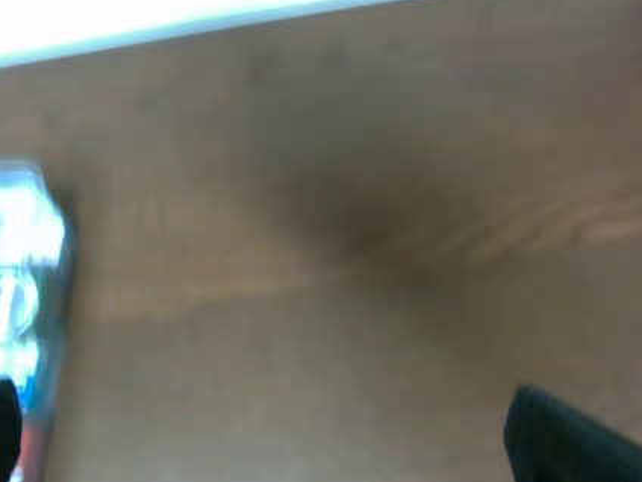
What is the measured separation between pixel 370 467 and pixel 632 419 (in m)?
0.216

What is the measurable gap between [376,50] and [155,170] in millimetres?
289

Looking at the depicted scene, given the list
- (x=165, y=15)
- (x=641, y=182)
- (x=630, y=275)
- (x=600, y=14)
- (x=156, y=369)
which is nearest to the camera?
(x=156, y=369)

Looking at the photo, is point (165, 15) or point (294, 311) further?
point (165, 15)

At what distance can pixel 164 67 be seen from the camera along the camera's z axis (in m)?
0.562

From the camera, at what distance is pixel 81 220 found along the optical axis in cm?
47.9

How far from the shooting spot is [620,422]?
16.75 inches

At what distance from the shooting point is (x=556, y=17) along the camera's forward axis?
60.7 cm

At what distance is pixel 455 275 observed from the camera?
0.471m

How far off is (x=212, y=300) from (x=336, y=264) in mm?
122

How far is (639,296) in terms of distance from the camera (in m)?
0.470

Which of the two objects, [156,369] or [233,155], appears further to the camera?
[233,155]

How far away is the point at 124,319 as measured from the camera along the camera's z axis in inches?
17.33

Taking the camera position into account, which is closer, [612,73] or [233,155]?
[233,155]

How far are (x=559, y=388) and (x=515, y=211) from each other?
16.6 cm

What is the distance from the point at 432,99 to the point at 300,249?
0.228 meters

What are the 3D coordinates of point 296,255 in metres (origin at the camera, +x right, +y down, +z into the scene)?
(-0.025, 0.014, 0.473)

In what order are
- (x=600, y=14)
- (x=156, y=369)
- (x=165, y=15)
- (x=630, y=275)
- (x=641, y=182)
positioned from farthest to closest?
(x=600, y=14) → (x=165, y=15) → (x=641, y=182) → (x=630, y=275) → (x=156, y=369)

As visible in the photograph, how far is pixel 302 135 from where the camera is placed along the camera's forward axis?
0.529 metres

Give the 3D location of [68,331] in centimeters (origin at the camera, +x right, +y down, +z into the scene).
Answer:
(-23.5, 8.4, 43.3)

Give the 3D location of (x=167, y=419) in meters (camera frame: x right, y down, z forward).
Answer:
(-0.132, 0.152, 0.407)

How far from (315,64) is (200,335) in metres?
0.334

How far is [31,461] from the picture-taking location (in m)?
0.373
